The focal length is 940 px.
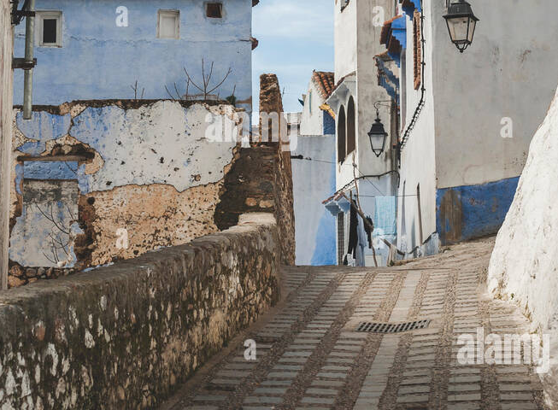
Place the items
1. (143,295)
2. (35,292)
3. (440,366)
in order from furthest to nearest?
(440,366) → (143,295) → (35,292)

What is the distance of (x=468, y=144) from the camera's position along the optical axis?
15.7 m

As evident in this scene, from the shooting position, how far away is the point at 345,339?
8.94 metres

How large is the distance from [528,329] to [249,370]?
2466mm

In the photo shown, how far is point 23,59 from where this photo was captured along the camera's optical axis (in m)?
8.84

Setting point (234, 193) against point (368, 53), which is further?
point (368, 53)

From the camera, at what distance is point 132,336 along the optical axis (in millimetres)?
5867

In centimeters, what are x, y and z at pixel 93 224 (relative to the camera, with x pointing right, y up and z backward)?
(-253, -26, -1278)

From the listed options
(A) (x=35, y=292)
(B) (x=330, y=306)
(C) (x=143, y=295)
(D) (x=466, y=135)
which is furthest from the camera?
(D) (x=466, y=135)

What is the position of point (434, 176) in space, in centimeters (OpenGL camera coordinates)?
(259, 48, -1577)

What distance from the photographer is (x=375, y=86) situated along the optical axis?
25.2m

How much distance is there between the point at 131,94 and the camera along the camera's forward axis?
2646cm

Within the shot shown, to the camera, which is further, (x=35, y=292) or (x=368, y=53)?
(x=368, y=53)

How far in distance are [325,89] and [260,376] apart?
25.3m

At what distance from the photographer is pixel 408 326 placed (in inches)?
371

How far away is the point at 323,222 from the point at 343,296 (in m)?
22.6

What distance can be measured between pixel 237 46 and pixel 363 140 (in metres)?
4.41

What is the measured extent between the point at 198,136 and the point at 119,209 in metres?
1.48

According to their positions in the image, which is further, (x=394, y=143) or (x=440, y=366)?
(x=394, y=143)

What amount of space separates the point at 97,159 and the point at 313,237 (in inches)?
852

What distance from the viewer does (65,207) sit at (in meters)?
13.8

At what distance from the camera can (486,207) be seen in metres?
15.7

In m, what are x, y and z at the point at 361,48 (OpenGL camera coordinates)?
(2.25, 4.27, -25.51)
